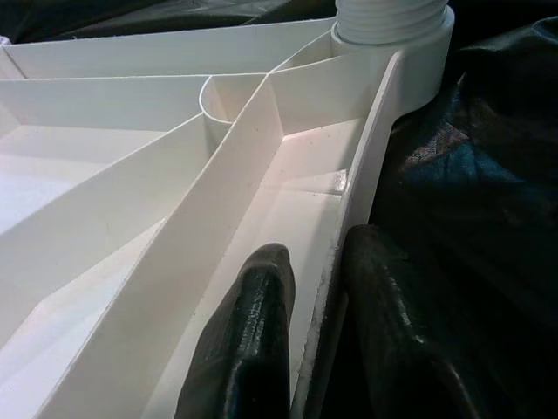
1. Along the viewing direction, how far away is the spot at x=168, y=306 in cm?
12.2 cm
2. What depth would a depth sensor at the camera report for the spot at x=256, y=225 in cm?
16.4 cm
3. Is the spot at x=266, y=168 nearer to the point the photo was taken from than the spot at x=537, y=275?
no
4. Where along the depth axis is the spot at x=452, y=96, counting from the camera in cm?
19.2 cm
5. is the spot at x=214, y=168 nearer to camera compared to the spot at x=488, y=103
yes
